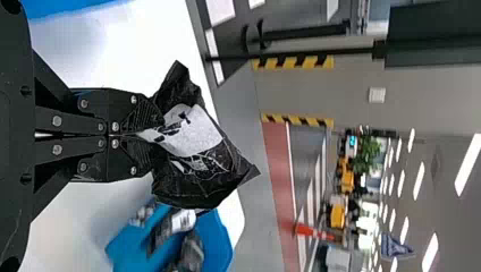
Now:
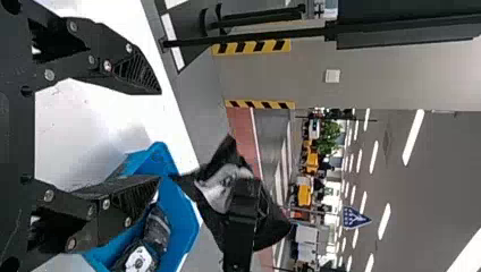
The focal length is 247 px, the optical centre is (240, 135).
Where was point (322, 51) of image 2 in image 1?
[367, 70]
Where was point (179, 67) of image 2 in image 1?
[219, 81]
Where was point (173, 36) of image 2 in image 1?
[214, 51]
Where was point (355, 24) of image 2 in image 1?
[408, 42]
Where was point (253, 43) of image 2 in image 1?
[294, 58]
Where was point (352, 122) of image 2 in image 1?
[394, 142]
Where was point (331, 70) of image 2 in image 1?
[376, 89]
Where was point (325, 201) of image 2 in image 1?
[359, 222]
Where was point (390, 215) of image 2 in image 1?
[438, 250]
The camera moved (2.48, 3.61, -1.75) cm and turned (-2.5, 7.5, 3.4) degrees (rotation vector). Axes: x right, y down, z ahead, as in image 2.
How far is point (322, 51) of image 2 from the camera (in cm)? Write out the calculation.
In image 1: (367, 70)
Lens distortion: small
With the camera's turn undone = (367, 70) rotated by (2.5, -7.5, -3.4) degrees = (326, 56)
Shift in y = 56 - 51 = 5 px, too small to triangulate
Depth by eye ≈ 221.1 cm
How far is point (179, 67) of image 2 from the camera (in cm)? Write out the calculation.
In image 1: (219, 81)
Lens distortion: small
With the camera's turn undone = (219, 81) rotated by (2.5, -7.5, -3.4) degrees = (182, 71)
Shift in y = 71 - 67 = 4 px, too small to triangulate
Depth by eye ≈ 198.5 cm
